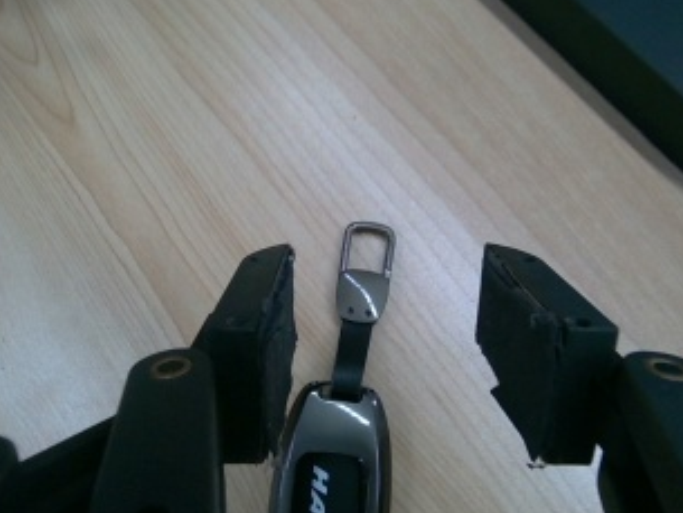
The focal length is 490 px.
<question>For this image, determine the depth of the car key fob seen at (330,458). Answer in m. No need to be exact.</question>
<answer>0.17 metres.</answer>
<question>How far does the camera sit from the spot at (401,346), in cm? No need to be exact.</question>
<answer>19 centimetres.</answer>
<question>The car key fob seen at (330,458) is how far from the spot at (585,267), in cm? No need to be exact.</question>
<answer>13 centimetres.</answer>
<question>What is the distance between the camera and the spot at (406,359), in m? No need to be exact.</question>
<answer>0.19 metres.</answer>
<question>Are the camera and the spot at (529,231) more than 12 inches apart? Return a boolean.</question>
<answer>False</answer>
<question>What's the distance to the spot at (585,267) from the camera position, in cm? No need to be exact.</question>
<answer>20 centimetres.</answer>
